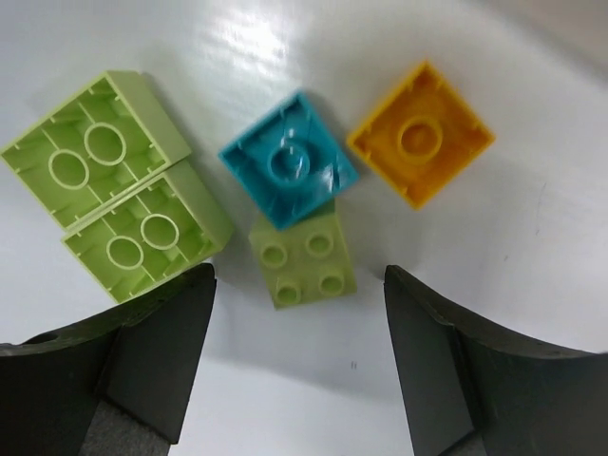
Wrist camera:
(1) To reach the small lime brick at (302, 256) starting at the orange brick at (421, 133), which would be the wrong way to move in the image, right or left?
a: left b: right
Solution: b
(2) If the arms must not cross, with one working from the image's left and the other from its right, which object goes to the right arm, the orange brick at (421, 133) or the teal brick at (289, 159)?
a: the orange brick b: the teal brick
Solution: a
